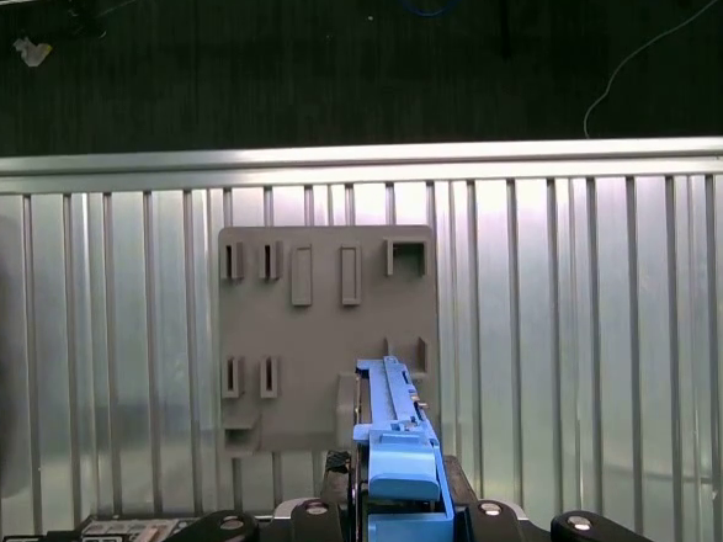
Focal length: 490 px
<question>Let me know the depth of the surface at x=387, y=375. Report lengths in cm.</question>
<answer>approximately 21.6cm</answer>
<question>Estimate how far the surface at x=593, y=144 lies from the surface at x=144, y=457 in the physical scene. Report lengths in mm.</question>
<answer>approximately 540mm</answer>
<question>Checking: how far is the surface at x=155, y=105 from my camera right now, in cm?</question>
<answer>approximately 128.6cm</answer>
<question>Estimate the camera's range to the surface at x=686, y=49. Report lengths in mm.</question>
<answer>approximately 1308mm</answer>
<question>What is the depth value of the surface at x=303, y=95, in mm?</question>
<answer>approximately 1289mm</answer>
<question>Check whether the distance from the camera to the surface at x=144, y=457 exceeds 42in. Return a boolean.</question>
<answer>false</answer>
